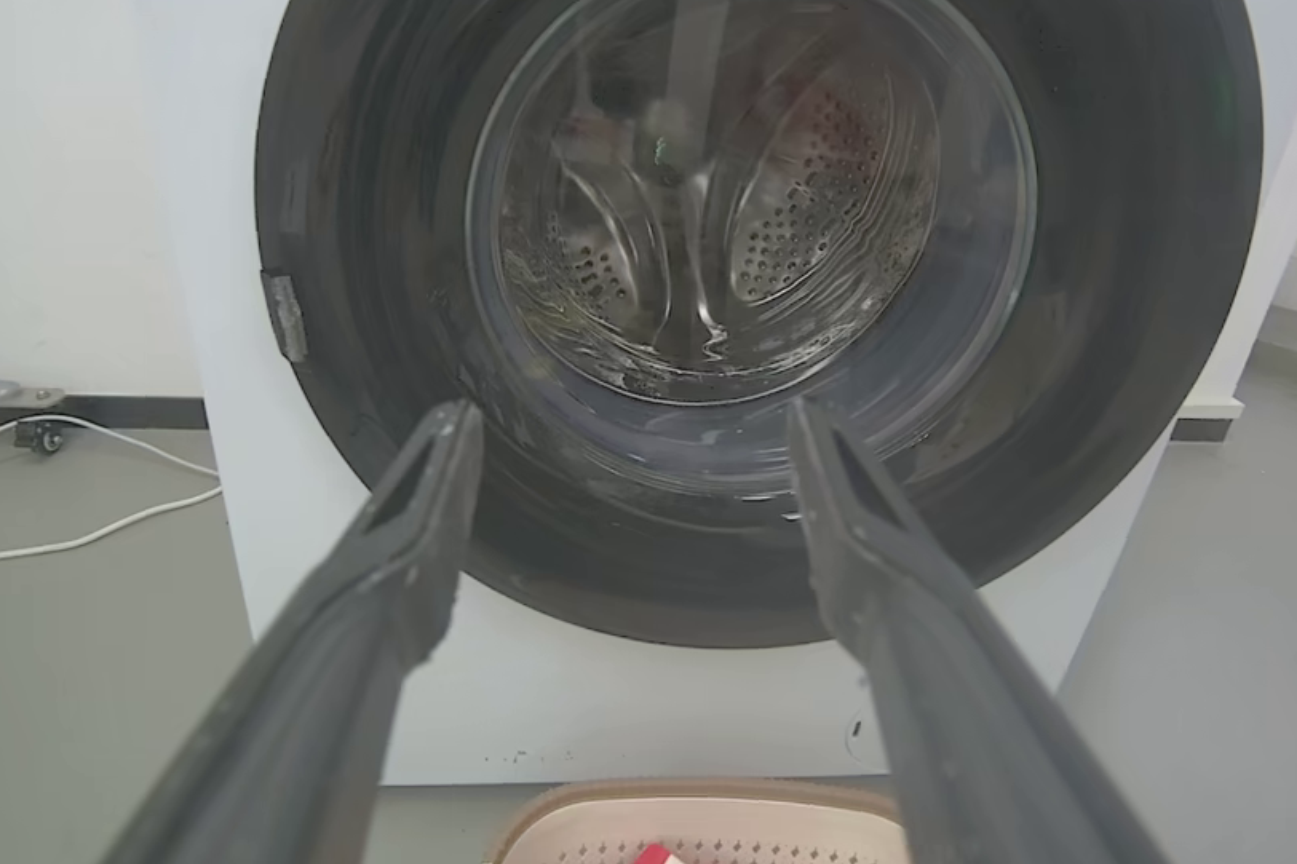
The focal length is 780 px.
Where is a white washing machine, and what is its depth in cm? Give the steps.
Location: (689, 123)
Endpoints: (187, 303), (1230, 303)
Span in pixels = 1230 - 187 = 1043 px
Real span ≈ 55.0 cm
Distance = focal length * real span / span in pixels = 780 * 55.0 / 1043 = 41.1 cm
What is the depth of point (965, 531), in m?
0.459
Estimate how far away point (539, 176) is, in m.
0.443
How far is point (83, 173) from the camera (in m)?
0.940
